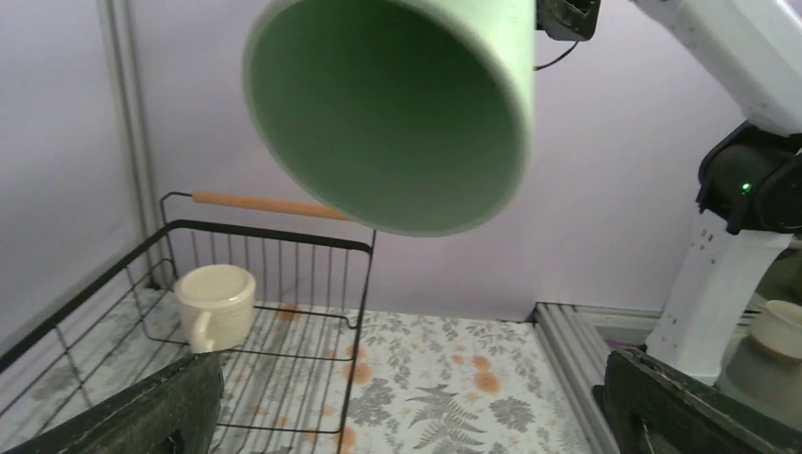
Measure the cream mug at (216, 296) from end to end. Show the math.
Real span ≈ 12.0 cm
Edge pixels: (211, 265), (226, 348)
Span in pixels = √((226 - 211)² + (348 - 265)²) = 84 px
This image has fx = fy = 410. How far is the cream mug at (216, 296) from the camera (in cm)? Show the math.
Distance from the camera = focal length × real span / span in pixels = 410 × 12.0 / 84 = 58.6 cm
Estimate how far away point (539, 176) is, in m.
0.706
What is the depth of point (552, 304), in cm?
82.5
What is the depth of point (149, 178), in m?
0.661
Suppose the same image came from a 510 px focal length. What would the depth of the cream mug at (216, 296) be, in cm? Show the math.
Distance from the camera = focal length × real span / span in pixels = 510 × 12.0 / 84 = 72.9 cm
